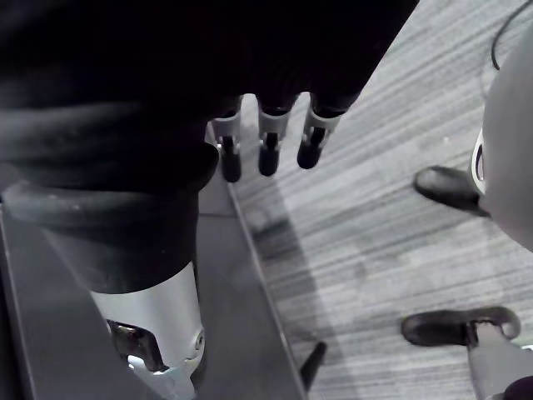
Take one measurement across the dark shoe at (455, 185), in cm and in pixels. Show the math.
Real span ≈ 6.6 cm
Endpoints: (449, 205), (460, 171)
Span in pixels = √((460 - 449)² + (205 - 171)²) = 36 px
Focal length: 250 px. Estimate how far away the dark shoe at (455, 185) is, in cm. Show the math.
Distance = focal length × real span / span in pixels = 250 × 6.6 / 36 = 45.8 cm
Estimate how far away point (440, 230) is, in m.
0.500
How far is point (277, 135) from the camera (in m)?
0.138
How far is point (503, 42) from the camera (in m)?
0.452
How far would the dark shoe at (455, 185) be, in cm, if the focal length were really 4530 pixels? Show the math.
Distance = focal length × real span / span in pixels = 4530 × 6.6 / 36 = 830.5 cm
